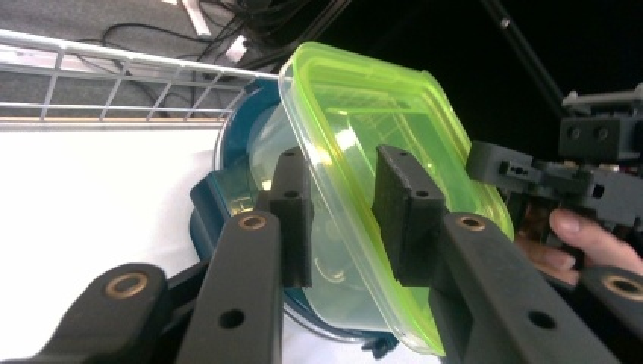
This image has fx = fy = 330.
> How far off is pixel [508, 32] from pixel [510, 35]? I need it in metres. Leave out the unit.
0.012
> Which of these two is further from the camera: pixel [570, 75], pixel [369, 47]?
pixel [369, 47]
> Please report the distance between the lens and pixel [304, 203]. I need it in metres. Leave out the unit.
0.082
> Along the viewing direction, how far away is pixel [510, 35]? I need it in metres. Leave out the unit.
1.100
